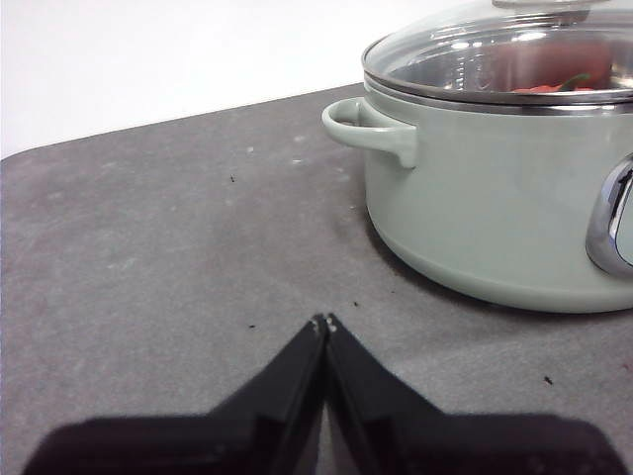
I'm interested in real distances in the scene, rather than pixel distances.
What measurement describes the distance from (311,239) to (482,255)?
16.8 cm

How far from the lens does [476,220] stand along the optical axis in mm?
244

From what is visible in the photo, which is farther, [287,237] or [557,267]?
[287,237]

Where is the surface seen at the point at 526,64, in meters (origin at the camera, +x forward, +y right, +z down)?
(0.383, 0.172, -0.147)

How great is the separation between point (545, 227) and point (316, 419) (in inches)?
6.55

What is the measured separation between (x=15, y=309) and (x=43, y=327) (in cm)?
4.4

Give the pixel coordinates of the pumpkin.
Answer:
(546, 89)

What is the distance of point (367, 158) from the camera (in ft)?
1.014

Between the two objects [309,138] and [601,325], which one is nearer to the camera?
[601,325]

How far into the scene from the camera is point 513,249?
24.1cm

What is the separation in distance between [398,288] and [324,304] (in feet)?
0.175

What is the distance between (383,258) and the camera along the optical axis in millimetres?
351

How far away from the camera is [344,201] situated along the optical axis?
1.428ft

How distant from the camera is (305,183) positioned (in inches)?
18.93

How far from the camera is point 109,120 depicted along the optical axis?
2.345 ft

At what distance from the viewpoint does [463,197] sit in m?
0.242

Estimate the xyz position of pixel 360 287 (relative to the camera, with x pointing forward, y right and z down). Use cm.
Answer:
(32.6, 2.7, 3.6)

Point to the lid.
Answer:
(495,50)
